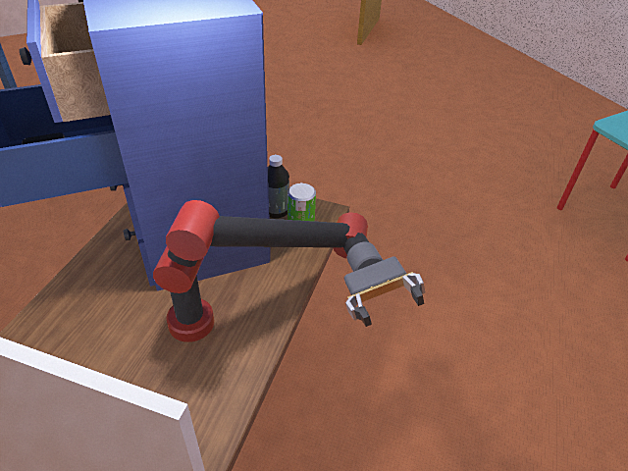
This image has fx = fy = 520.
### need distance the bottle located at (278,187) to the spot at pixel (355,274)
A: 532 millimeters
B: 341 millimeters
B: 341 millimeters

### What depth would a depth sensor at the camera report for the bottle located at (278,187)?
A: 1238 millimeters
B: 2361 millimeters
A: 1238 millimeters

### How far does the can located at (301,202) lie from the point of view of this shot?
A: 1173 millimeters
B: 720 millimeters
A: 1173 millimeters

### Is the spot at pixel (429,376) or the spot at pixel (217,298) the nearer one?
A: the spot at pixel (429,376)
B: the spot at pixel (217,298)
B: the spot at pixel (217,298)

### Judging from the image, how far is the can located at (301,202) from the spot at pixel (544,460)?
A: 1697 millimeters
B: 1124 millimeters
B: 1124 millimeters

### Depth of the spot at pixel (544,460) from the viewer?
A: 524 millimeters
B: 1570 millimeters
C: 907 millimeters
D: 303 millimeters
B: 1570 millimeters

